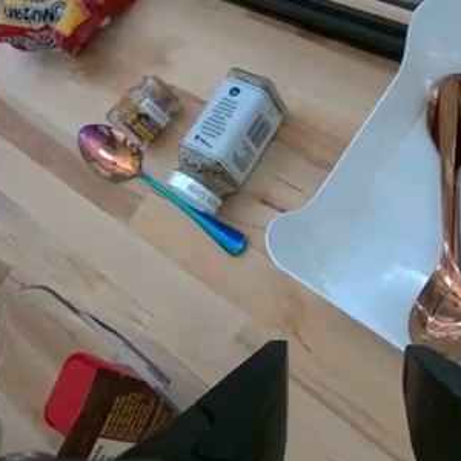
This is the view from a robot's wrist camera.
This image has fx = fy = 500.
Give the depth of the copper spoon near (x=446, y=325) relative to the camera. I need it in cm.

About 26.5 centimeters from the camera.

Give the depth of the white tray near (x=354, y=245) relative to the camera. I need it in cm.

About 35.5 centimeters from the camera.

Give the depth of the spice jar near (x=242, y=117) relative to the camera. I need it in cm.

About 37.1 centimeters from the camera.

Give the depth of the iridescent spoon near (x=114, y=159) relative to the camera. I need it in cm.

About 42.9 centimeters from the camera.

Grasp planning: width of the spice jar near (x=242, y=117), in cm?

5.4 centimeters

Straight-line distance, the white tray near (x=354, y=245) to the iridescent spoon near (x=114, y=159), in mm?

Estimated: 227 millimeters.

